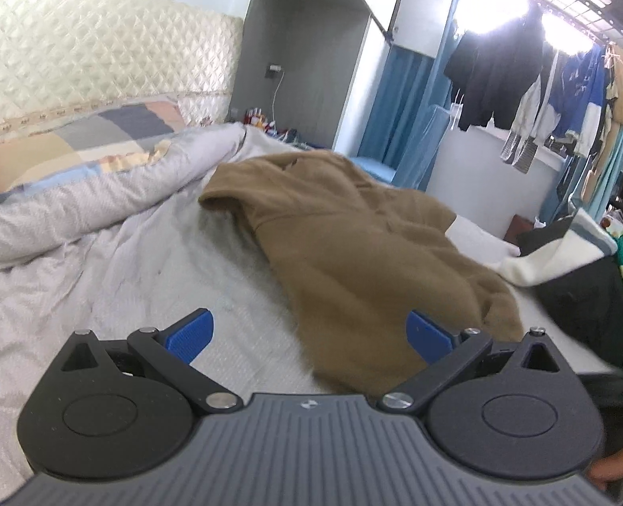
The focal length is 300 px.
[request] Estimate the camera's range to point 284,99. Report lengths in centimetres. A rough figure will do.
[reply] 161
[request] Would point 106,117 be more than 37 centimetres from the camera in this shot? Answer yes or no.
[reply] yes
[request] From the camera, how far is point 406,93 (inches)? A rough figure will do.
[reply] 82
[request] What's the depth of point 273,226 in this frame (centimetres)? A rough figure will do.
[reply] 44
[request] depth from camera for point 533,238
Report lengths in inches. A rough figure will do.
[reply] 28
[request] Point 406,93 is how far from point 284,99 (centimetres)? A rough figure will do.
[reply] 110
